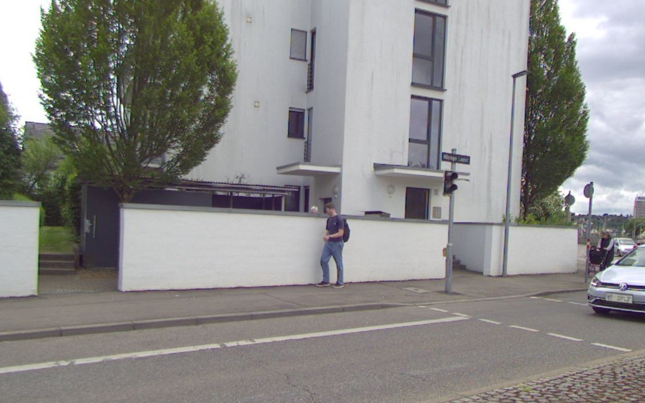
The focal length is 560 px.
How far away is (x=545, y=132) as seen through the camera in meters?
22.1

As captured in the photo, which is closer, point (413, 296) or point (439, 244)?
point (413, 296)

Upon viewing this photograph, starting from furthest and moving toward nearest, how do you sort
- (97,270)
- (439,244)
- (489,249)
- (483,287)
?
(489,249)
(439,244)
(483,287)
(97,270)

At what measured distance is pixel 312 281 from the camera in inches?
513

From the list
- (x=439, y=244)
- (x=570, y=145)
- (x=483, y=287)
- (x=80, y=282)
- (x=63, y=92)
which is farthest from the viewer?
(x=570, y=145)

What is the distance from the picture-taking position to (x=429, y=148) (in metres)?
23.1

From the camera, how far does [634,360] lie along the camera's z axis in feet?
19.6

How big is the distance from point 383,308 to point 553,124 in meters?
14.7

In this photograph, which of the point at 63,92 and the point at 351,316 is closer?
the point at 351,316

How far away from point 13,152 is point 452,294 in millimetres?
10052

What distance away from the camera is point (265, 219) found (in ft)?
42.0

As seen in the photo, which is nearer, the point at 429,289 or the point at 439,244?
the point at 429,289

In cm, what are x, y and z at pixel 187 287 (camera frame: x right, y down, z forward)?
(-269, 165, 1108)

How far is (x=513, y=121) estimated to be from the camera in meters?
21.9

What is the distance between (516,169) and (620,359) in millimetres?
16792

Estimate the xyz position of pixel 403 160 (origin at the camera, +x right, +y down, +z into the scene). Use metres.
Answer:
(2.80, -1.36, 19.77)

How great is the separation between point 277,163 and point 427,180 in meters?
5.38

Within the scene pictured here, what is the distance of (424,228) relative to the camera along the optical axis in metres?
15.9

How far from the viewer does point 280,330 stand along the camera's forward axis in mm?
7928

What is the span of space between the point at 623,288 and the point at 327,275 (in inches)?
248

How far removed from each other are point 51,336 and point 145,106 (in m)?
7.12

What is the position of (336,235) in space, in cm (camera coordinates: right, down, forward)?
(33, 77, 1324)

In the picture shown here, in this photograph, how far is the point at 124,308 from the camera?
869 centimetres
